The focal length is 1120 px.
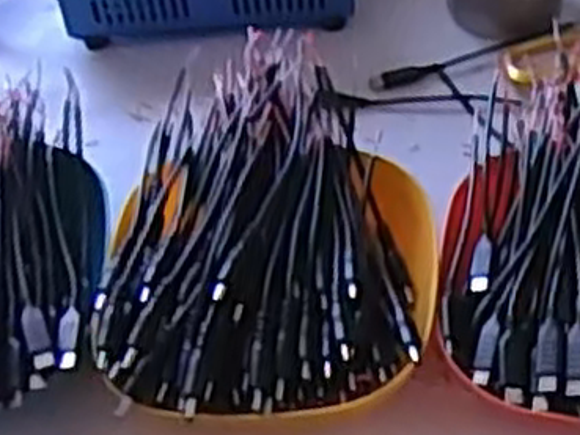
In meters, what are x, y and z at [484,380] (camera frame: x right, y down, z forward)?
(0.076, 0.064, 0.427)

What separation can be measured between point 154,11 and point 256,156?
0.503ft

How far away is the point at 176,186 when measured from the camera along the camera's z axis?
497 millimetres

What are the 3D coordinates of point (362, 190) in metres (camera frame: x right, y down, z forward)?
(0.032, -0.012, 0.489)

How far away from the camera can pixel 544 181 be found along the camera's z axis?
46.6 centimetres

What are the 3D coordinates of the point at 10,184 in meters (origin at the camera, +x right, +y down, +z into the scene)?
(-0.118, -0.014, 0.501)

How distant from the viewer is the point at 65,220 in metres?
0.492

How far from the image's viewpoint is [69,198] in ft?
1.645

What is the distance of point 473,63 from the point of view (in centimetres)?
57.8

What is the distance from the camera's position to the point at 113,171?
0.529 meters

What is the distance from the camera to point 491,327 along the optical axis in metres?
0.437

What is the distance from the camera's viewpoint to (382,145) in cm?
54.5

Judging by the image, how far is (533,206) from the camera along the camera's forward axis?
1.522 ft
